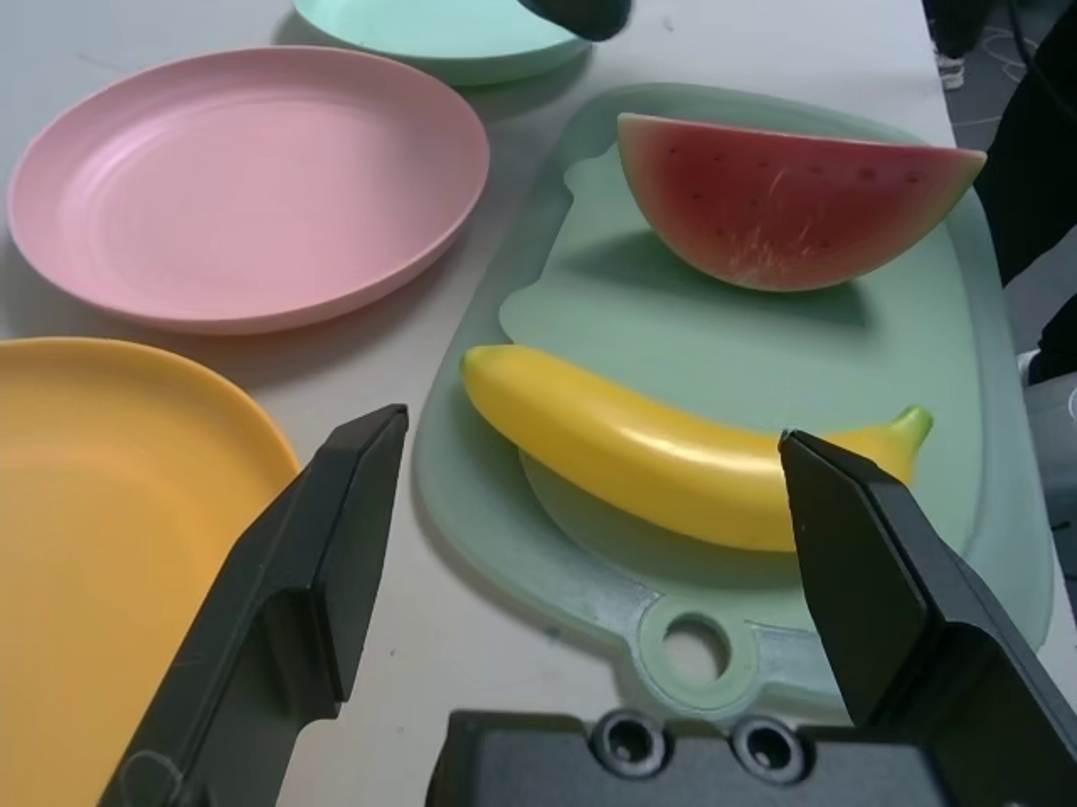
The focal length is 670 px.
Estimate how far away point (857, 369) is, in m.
0.270
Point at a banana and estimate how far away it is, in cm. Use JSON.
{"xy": [700, 478], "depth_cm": 20.2}
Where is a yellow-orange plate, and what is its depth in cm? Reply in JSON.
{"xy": [140, 461], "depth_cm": 22.5}
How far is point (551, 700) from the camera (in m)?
0.192
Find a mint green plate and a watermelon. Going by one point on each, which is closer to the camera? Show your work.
Mint green plate: at (461, 41), depth ≈ 41.9 cm
Watermelon: at (776, 210), depth ≈ 27.2 cm
Depths: 27.2 < 41.9
Closer: watermelon
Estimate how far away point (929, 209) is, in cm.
26.1
